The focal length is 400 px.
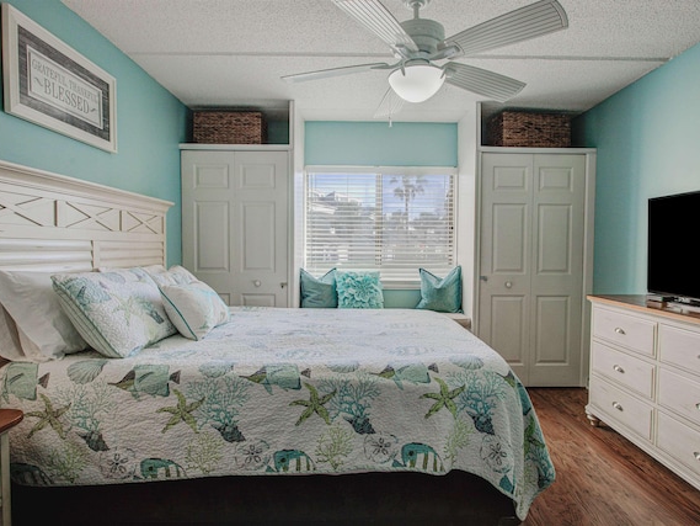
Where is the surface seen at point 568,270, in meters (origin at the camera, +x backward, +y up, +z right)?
(-3.45, -0.07, 1.93)

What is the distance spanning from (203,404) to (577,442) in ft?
7.48

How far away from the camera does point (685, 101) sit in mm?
2477

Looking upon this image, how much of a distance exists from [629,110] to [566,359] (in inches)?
82.5

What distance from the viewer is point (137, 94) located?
284cm

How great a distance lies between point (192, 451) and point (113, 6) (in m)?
2.26

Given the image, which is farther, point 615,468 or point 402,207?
point 402,207

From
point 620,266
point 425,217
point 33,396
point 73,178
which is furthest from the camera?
point 425,217

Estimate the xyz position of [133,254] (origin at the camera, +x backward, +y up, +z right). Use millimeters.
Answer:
(-2660, 56, -1406)

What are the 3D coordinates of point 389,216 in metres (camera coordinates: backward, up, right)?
(-4.03, 0.47, 0.40)

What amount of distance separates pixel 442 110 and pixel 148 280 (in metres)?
2.77

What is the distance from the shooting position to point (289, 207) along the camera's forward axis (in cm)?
348

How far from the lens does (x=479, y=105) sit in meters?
3.40

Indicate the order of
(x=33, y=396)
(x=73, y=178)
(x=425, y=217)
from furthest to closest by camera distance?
(x=425, y=217) > (x=73, y=178) > (x=33, y=396)

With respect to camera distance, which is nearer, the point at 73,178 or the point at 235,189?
the point at 73,178

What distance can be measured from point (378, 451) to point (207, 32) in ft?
8.00

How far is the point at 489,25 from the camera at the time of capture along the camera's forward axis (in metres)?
1.50

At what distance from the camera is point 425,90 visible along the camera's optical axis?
1768 mm

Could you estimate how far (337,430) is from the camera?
1544 mm

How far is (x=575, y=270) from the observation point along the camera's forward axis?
11.3 ft

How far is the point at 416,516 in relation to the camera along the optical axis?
160cm

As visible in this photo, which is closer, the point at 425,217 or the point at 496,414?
the point at 496,414

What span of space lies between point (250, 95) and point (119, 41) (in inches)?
40.0
